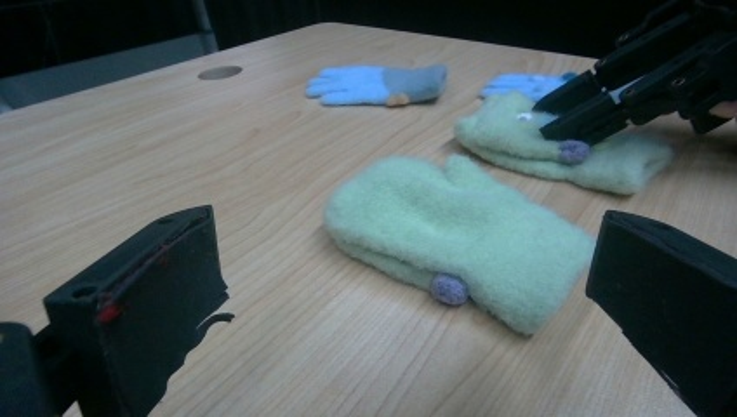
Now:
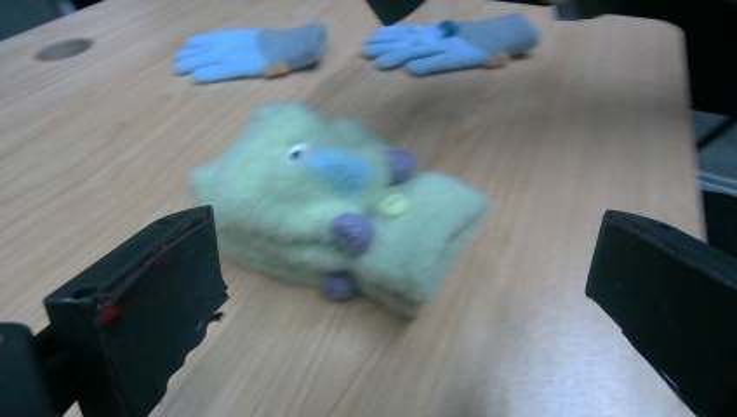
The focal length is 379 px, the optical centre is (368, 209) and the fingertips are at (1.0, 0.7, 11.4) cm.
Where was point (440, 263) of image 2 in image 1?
[560, 294]
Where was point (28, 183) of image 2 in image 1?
[176, 165]
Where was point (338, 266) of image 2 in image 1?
[454, 268]
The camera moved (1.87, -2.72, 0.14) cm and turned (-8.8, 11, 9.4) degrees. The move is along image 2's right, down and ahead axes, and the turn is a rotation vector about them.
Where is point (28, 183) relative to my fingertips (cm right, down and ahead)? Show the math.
Same point in image 1: (176, 165)
Lens distortion: small
Without the rotation = (176, 165) rotated by (8.8, -11, -9.4) degrees = (56, 139)
Disparity in y = 139 - 183 = -44 px
Pixels from centre = 139 - 209 = -70 px
Depth = (focal length · move down - pixels from centre · move ahead) / disparity = (379 · (-2.72) - (-70) · 0.14) / (-44) = (-1030.88 - (-9.8)) / (-44) = -1021.08 / (-44) = 23.2 cm
Right of the camera ≈ -21.1 cm
Down from the camera ≈ -1.6 cm
From the fingertips = (right, down, depth) - fingertips = (-21.1, -1.6, 23.2) - (1.0, 0.7, 11.4) = (-22.1, -2.3, 11.8) cm
Between the fingers? no
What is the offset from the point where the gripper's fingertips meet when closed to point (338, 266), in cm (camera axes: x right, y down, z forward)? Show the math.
Same point in image 1: (454, 268)
Lens distortion: small
Without the rotation = (454, 268) rotated by (8.8, -11, -9.4) degrees = (383, 200)
Disparity in y = 200 - 266 = -66 px
Pixels from centre = 200 - 209 = -9 px
Depth = (focal length · move down - pixels from centre · move ahead) / disparity = (379 · (-2.72) - (-9) · 0.14) / (-66) = (-1030.88 - (-1.26)) / (-66) = -1029.62 / (-66) = 15.6 cm
Right of the camera = (x - centre x) · depth / focal length = (338 - 368) · 15.6 / 379 = -1.2 cm
Down from the camera = (y - centre y) · depth / focal length = (266 - 209) · 15.6 / 379 = 2.3 cm
From the fingertips = (right, down, depth) - fingertips = (-1.2, 2.3, 15.6) - (1.0, 0.7, 11.4) = (-2.2, 1.6, 4.2) cm
Between the fingers? no
